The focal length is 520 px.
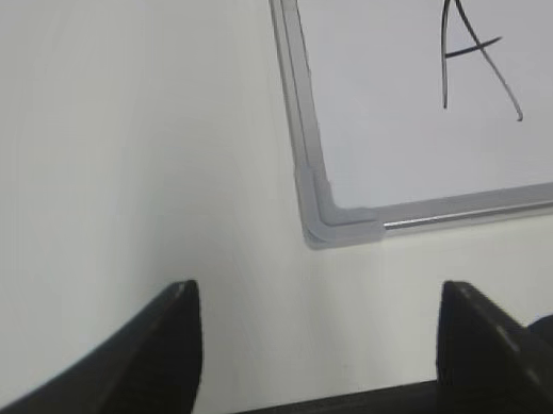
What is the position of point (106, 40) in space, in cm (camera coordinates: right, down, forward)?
(-12.4, -12.2, 38.6)

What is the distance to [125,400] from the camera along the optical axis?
8.0 centimetres

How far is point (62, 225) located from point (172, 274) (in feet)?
0.260

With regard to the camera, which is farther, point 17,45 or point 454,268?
point 17,45

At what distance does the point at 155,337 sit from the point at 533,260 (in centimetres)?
28.0

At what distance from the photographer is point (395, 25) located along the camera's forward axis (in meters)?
0.370

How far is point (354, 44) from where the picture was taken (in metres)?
0.368

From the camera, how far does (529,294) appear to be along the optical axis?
306 millimetres

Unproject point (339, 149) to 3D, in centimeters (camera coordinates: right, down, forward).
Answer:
(4.1, -3.8, 34.2)

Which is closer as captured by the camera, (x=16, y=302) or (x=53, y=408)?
(x=53, y=408)

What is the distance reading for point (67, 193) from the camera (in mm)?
349

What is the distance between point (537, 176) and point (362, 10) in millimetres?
169

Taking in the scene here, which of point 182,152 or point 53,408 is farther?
point 182,152

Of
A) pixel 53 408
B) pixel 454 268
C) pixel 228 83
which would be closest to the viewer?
pixel 53 408

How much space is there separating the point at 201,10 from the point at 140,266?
0.195 metres

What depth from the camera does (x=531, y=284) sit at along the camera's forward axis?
307mm

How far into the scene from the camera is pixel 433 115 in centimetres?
34.5

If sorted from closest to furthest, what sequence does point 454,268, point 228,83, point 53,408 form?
point 53,408
point 454,268
point 228,83

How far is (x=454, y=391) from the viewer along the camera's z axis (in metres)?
0.109

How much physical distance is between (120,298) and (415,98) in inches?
9.00

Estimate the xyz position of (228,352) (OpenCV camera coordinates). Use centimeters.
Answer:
(-2.7, 8.4, 30.8)

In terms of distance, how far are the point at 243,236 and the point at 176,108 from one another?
0.346 feet

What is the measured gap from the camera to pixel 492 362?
8.9 centimetres
